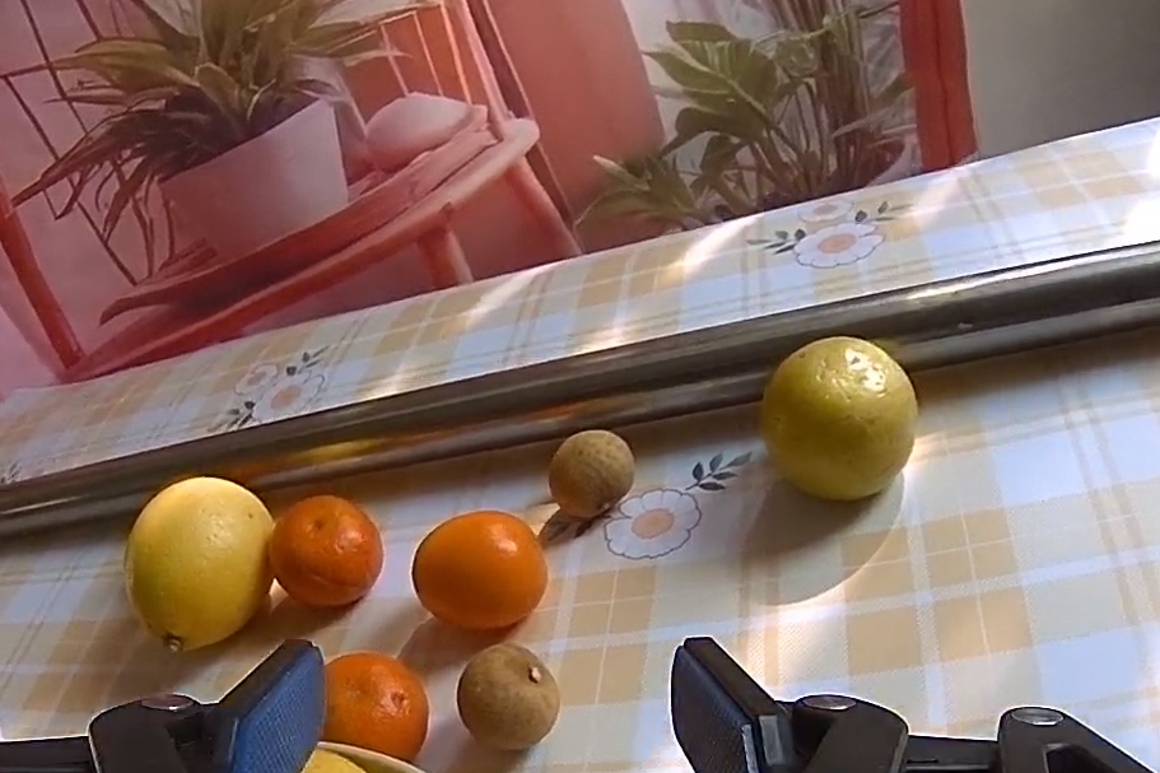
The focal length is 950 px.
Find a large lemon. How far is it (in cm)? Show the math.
Position in the image: (841, 397)
Edge pixels: (839, 338), (839, 499)
Apparent size = 499 - 338 = 161 px
Real size ≈ 4.6 cm
Distance = focal length × real size / apparent size = 950 × 4.6 / 161 = 27.1 cm
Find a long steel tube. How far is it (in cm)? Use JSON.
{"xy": [1038, 306], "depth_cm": 26.6}
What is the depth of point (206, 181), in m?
0.668
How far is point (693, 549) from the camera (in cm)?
28.2
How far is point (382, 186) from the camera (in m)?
0.717
